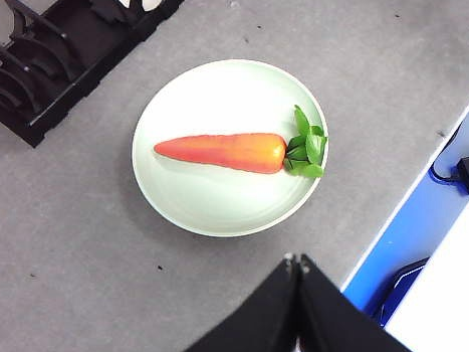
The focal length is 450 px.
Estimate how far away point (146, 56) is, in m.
0.54
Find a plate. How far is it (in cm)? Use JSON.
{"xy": [227, 97], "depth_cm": 50.8}
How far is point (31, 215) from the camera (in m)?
0.47
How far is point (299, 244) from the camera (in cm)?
45.3
